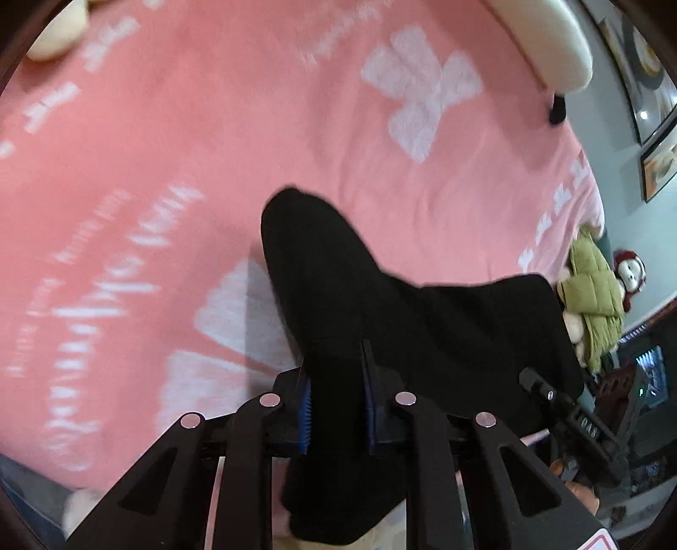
[request] depth of the surface at column 331, row 123
[reply] 374 millimeters
[request] Which of the surface at column 452, row 211 and the surface at column 215, row 341 is at the front, depth-wise?
[reply] The surface at column 215, row 341
[request] Which has the larger distance to the camera, the surface at column 147, row 273 or the surface at column 364, row 124?
[reply] The surface at column 364, row 124
[request] Is the surface at column 397, row 162 more distant from the camera than 300 millimeters? Answer yes or no.
[reply] Yes
[request] depth from camera for the surface at column 474, row 86
[reply] 399 millimeters
[request] Tell me how far it is between the surface at column 452, row 211 and the surface at column 215, row 341.
[reply] 488 millimeters
[request] How much distance lies between the surface at column 364, row 124 and the surface at column 397, row 162, point to point?
[reply] 96 millimeters
